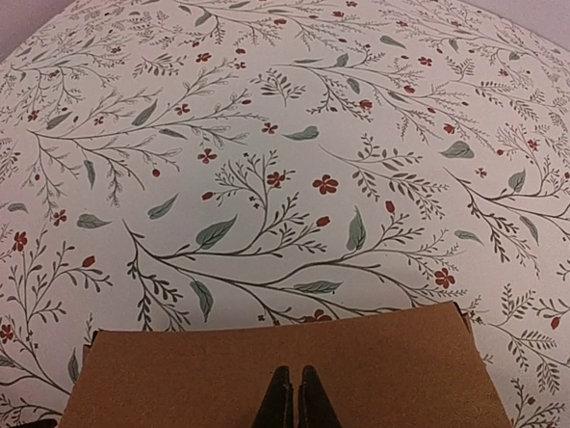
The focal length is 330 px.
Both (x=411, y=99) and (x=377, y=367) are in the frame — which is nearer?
(x=377, y=367)

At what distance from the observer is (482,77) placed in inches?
11.65

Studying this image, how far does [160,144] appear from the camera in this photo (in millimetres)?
253

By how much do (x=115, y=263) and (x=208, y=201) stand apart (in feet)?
0.26

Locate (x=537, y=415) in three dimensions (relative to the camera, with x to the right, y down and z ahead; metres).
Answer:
(0.169, 0.137, 0.145)

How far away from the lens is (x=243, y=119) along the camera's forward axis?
0.26 m

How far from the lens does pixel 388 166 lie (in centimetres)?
23.8

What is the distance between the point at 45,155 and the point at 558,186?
484mm

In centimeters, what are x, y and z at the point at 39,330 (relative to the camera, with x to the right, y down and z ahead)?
(-17.6, 8.4, 18.0)

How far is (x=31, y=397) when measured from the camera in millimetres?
156

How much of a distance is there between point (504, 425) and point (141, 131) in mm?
308

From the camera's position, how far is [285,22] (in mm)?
339

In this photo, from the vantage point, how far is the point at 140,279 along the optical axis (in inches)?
7.89

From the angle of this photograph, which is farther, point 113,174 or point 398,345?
point 113,174

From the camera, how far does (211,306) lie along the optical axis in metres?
0.19

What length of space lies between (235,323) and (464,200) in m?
0.18

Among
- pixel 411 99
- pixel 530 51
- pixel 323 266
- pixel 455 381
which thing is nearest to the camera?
pixel 455 381

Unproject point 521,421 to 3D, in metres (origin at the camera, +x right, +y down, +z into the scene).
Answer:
(0.154, 0.137, 0.146)

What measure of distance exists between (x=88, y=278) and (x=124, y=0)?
453mm

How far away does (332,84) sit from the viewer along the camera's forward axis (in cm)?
28.2

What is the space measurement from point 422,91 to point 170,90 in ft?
0.79

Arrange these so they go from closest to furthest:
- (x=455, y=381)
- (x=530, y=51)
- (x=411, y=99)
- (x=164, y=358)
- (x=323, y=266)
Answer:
(x=455, y=381) < (x=164, y=358) < (x=323, y=266) < (x=411, y=99) < (x=530, y=51)

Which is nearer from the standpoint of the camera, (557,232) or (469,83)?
(557,232)
